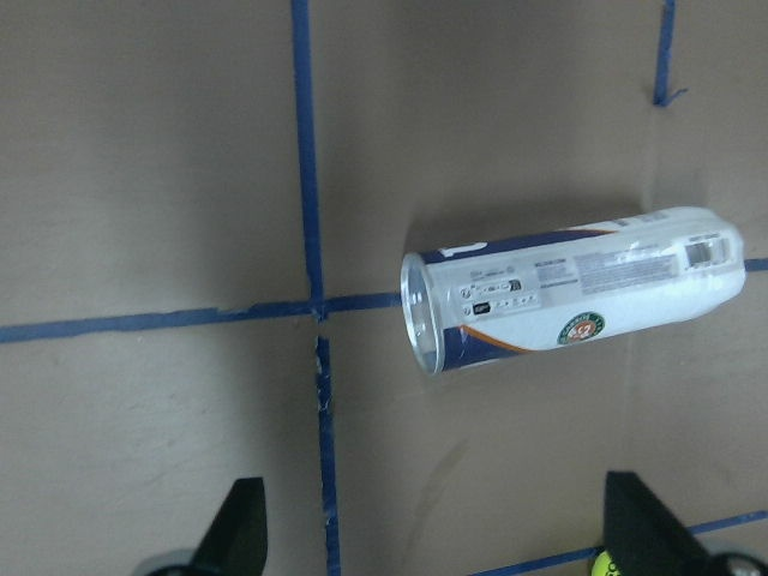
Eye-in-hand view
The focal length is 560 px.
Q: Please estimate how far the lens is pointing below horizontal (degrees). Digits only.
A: 71
